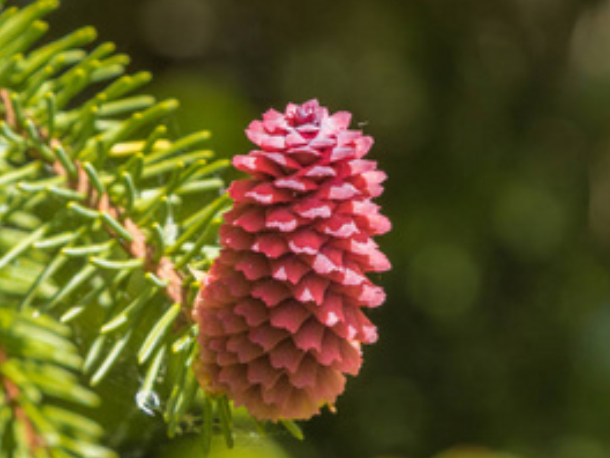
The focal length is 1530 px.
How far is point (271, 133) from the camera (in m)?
0.22
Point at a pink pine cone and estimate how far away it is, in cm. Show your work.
Position in the image: (294, 267)
Opposite edges: (266, 417), (322, 107)
Size in pixels = √((322 − 266)² + (417 − 107)²) = 315 px
Actual size ≈ 4.4 cm
Depth = focal length × actual size / size in pixels = 1530 × 4.4 / 315 = 21.4 cm
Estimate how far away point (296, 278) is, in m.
0.21
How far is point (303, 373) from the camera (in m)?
0.21
